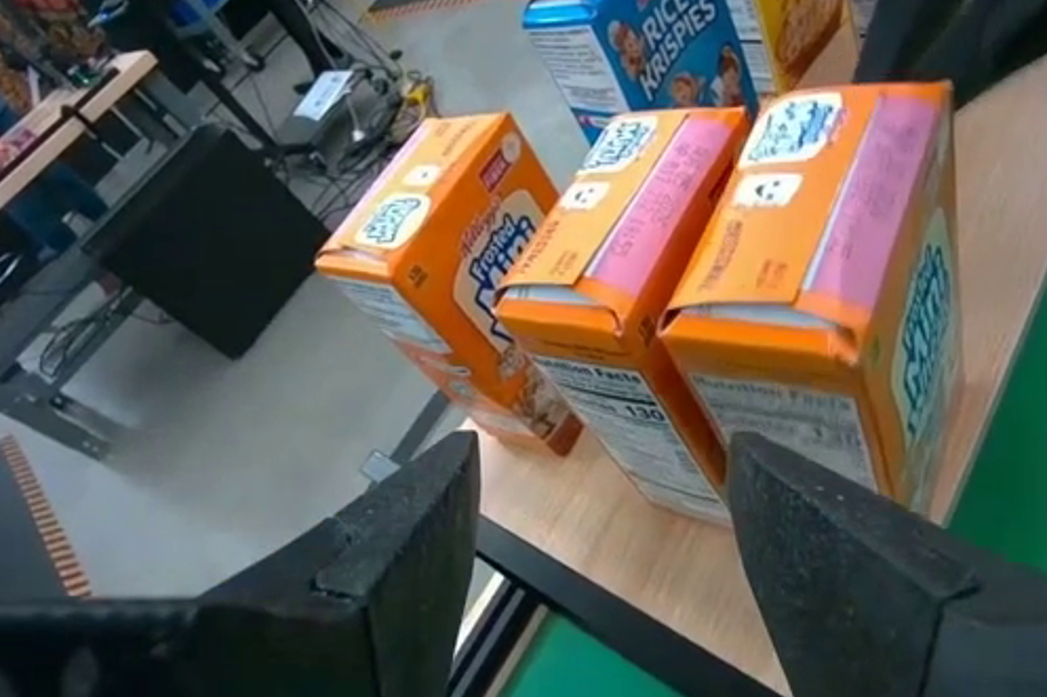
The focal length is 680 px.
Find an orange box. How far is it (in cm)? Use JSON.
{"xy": [590, 283], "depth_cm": 15.2}
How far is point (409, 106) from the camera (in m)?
2.892
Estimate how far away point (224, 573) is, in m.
1.800
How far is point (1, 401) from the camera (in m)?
2.259
